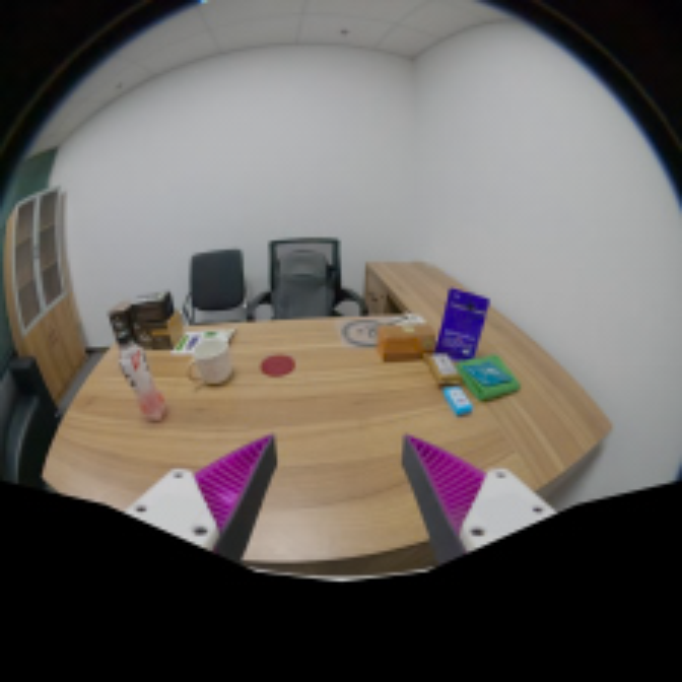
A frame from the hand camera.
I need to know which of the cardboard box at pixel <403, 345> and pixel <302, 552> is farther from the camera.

The cardboard box at pixel <403, 345> is the more distant one.

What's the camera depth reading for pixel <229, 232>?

Roughly 166.4 centimetres from the viewpoint.

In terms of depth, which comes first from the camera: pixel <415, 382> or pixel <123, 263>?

Should be pixel <415, 382>.

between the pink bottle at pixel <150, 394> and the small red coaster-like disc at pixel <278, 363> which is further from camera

The small red coaster-like disc, it's more distant.

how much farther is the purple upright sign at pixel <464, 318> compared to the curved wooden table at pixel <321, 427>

My estimate is 17.3 centimetres.

